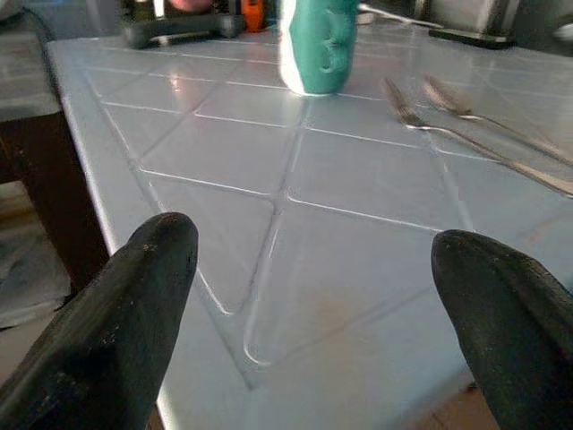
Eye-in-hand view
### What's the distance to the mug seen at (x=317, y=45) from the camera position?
33.7cm.

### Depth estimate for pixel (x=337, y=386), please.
12.4cm.

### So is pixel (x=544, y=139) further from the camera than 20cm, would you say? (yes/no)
Yes.

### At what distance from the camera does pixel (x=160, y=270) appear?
7.6cm.

